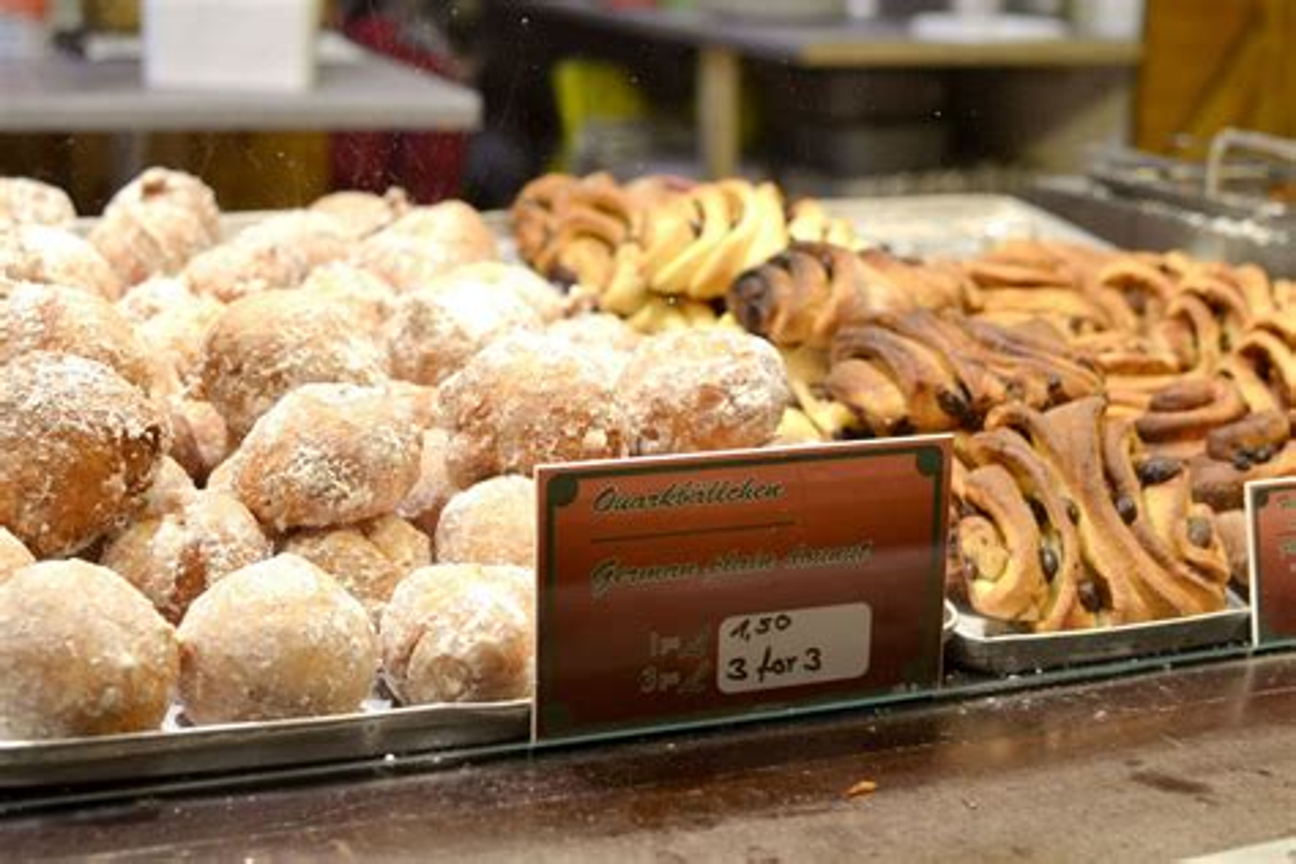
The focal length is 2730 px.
The doughnut ball at (274, 646) appears at a camera distance of 90 cm.
The estimated depth of the cinnamon roll pastry at (1105, 515) from the camera is 106 cm.
Relative to the camera, the metal baking tray at (1089, 643) sits at a depth of 101 cm.
Out of the spot at pixel (766, 307) and the price label holder at (736, 583), the one further from the camera is the spot at pixel (766, 307).
